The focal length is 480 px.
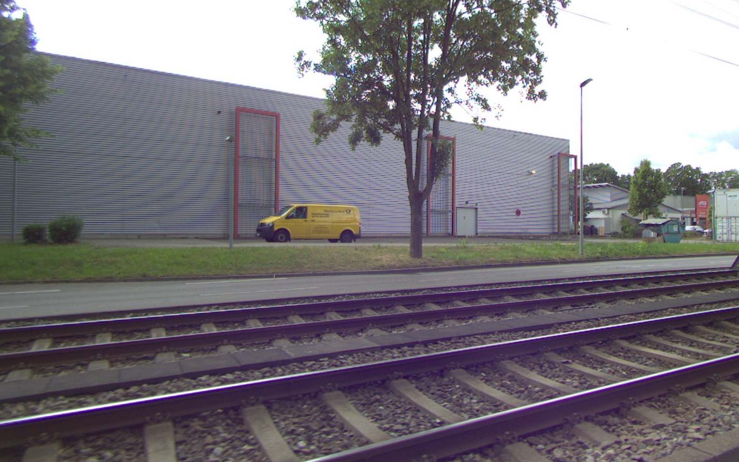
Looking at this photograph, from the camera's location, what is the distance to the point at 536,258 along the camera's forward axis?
20.4 m

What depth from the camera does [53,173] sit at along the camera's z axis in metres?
25.3

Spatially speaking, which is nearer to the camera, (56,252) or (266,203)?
(56,252)

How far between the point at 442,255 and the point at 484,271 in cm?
389

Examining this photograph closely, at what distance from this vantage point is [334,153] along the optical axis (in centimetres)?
3294

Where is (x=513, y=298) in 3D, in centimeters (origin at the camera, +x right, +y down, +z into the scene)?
(243, 108, 791)

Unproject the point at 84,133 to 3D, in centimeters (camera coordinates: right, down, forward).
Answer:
(-1476, -492, 2592)

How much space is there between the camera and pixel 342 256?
17563mm

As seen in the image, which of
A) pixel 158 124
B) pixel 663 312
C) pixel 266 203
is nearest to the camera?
pixel 663 312

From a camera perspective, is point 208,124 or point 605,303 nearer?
point 605,303

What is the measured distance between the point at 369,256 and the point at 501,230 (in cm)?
2485

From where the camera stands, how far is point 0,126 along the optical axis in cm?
1778

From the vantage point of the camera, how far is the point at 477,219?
130 ft

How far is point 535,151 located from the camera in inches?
1695

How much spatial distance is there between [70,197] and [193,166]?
20.1 ft

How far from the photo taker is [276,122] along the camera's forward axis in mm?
30336

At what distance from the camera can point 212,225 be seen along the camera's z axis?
1147 inches

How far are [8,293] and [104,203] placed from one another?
53.4 feet

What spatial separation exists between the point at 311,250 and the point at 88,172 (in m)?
15.2

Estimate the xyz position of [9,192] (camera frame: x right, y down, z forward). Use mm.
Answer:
(-17381, -1818, 24524)

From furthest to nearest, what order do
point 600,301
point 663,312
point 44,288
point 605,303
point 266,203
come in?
point 266,203 > point 44,288 > point 600,301 > point 605,303 > point 663,312

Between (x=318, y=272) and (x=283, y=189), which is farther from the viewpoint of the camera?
(x=283, y=189)

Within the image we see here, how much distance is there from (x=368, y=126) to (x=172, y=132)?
45.0ft
